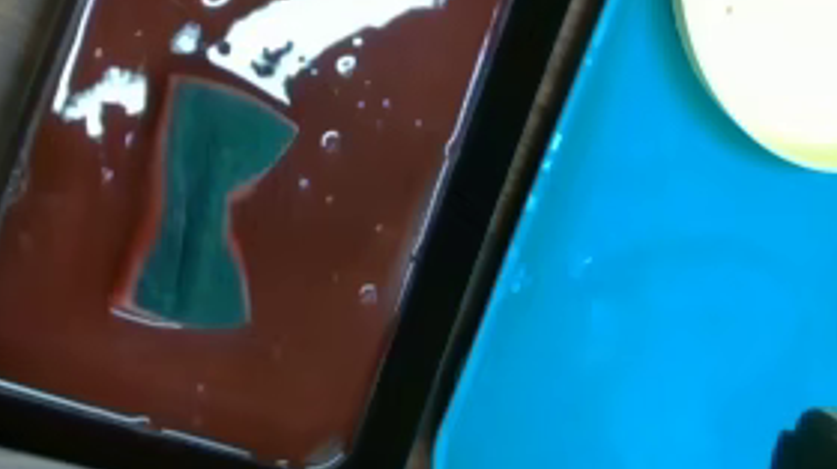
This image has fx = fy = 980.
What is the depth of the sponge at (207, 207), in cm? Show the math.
Physical size ≈ 9.7 cm
Edges: (178, 326), (236, 91)
Apparent size = √((236 - 178)² + (326 - 91)²) = 242 px
Distance from the camera = focal length · physical size / apparent size = 980 · 9.7 / 242 = 39.3 cm
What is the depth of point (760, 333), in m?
0.467
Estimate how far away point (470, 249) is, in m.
0.417
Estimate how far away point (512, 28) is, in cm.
42.0
